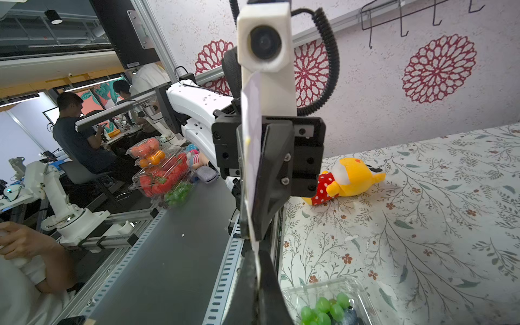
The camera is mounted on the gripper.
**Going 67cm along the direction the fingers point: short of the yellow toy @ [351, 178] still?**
No

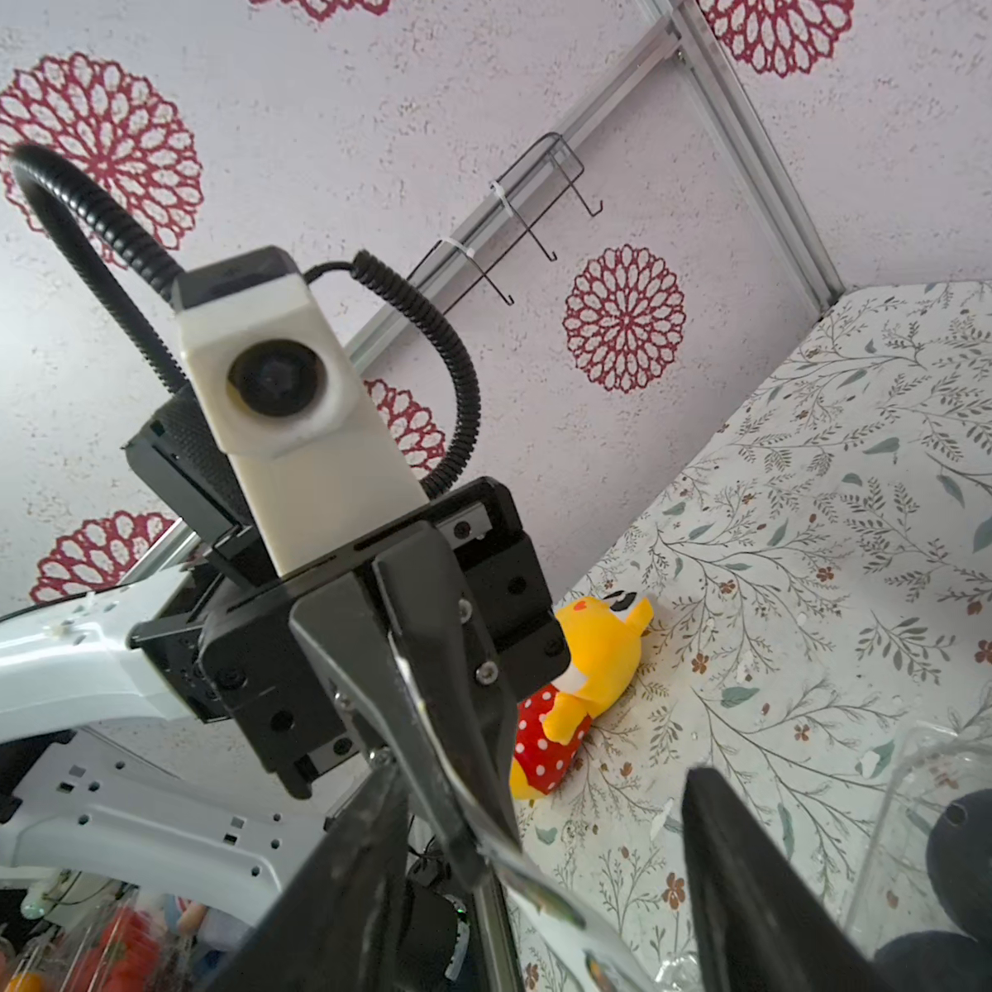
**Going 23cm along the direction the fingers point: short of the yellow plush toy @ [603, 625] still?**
Yes

